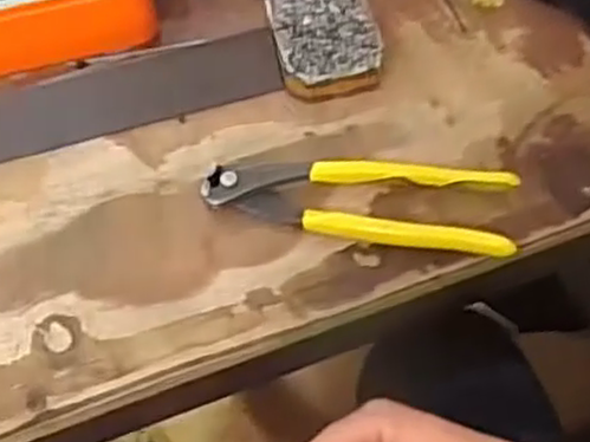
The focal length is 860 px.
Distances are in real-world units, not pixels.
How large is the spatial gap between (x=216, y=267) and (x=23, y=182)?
131 mm

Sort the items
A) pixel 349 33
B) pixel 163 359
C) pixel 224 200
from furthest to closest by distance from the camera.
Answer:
pixel 349 33 > pixel 224 200 > pixel 163 359

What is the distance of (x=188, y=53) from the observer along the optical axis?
1.657 feet

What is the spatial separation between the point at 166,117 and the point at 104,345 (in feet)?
0.492

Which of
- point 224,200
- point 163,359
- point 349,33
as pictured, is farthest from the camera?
point 349,33

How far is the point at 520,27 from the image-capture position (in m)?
0.536

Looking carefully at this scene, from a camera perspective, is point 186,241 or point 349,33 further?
point 349,33

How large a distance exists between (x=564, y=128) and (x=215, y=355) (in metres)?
0.231

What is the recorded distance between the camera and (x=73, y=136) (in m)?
0.505

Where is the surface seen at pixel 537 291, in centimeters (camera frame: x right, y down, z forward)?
(30.4, 8.9, 109.9)

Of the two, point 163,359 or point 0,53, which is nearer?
point 163,359

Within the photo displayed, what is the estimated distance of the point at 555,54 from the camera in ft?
1.710

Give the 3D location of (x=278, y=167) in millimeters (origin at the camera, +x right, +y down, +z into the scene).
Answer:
(-10, -30, 486)

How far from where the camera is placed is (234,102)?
51.7 centimetres

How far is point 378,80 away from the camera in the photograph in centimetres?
51.8

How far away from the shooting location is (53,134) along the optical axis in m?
0.502

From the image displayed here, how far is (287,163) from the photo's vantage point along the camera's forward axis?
487 mm

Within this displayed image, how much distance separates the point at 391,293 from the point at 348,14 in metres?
0.182

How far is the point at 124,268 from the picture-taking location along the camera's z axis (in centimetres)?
45.9

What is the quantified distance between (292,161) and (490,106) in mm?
119

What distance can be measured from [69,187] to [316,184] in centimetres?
14.2

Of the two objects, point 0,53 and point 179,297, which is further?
point 0,53

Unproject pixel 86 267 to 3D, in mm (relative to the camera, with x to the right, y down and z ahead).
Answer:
(-113, 25, 461)
